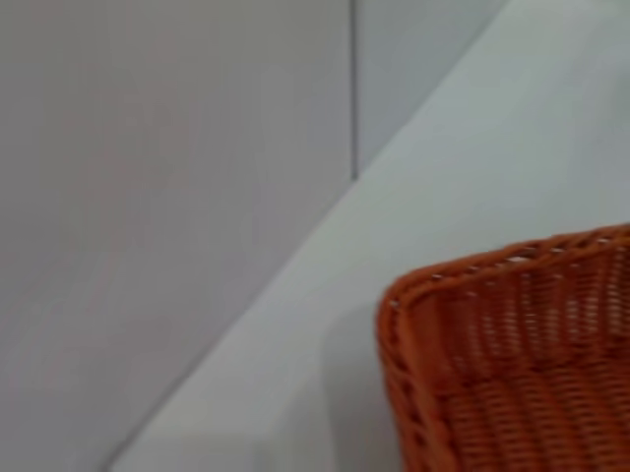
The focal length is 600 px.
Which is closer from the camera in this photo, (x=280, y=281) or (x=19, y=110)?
(x=19, y=110)

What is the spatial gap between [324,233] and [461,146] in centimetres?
15.4

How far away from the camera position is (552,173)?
0.51m

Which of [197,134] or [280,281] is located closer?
[197,134]

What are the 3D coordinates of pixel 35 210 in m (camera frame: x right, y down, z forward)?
(-0.110, -0.011, 0.245)

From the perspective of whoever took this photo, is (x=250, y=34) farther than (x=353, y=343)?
No

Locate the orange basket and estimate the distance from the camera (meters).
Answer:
[512,355], 0.380 meters

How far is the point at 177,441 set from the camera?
0.39 metres

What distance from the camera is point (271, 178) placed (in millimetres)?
406

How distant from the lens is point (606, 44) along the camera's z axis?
59.7 centimetres

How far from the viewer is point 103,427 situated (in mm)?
363

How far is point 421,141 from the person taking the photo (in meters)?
0.54

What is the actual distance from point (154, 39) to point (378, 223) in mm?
270

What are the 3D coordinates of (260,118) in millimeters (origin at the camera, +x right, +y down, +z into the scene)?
(-29, -73, 364)

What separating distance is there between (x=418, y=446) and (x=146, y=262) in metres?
0.17

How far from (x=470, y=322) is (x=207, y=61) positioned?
0.708ft

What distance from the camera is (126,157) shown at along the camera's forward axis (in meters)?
0.28

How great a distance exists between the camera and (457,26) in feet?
1.87
